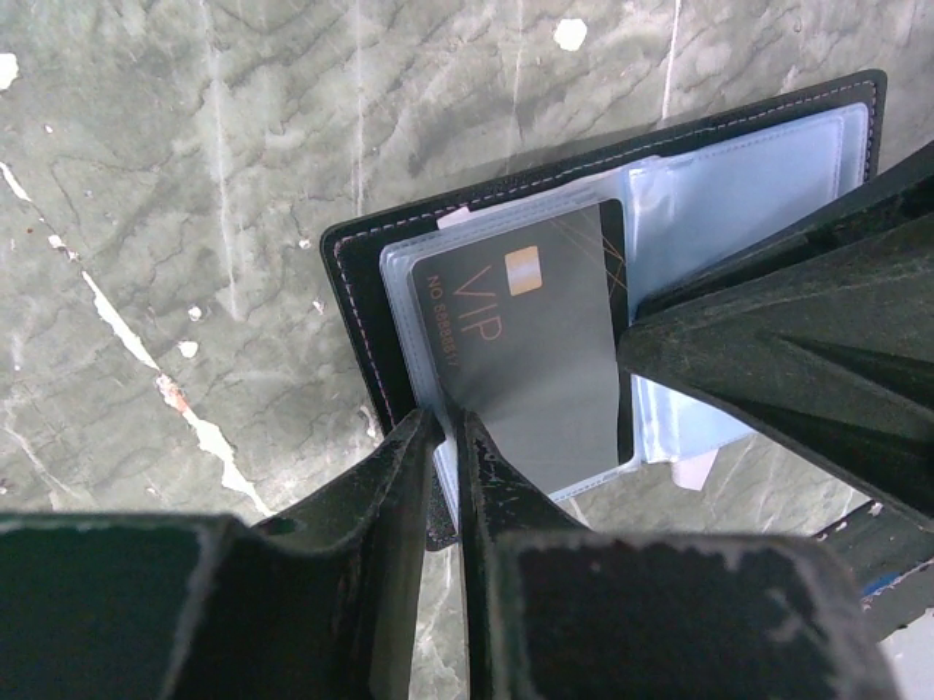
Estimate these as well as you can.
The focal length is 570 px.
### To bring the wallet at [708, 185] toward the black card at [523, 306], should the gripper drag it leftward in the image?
yes

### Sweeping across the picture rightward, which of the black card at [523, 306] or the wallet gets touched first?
the black card

